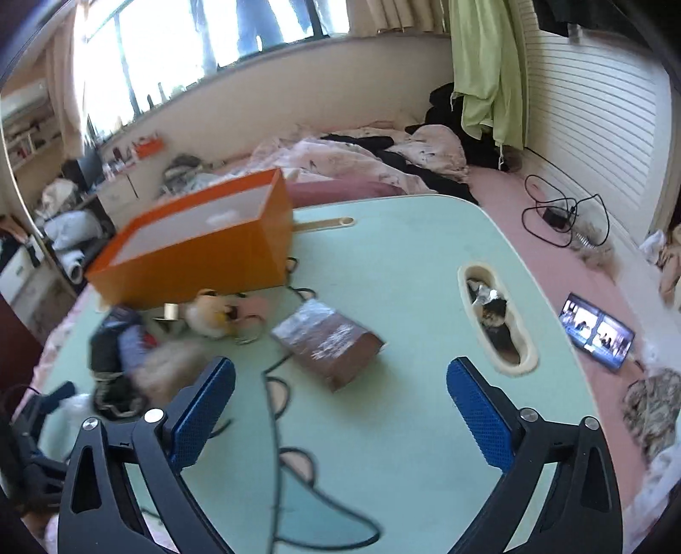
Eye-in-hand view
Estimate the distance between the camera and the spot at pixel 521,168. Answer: Its depth is about 71.4 cm.
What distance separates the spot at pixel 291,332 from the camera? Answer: 15.7 cm or so.
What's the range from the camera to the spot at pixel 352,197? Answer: Approximately 36.2 cm.
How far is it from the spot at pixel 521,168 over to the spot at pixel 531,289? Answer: About 86.2 cm.
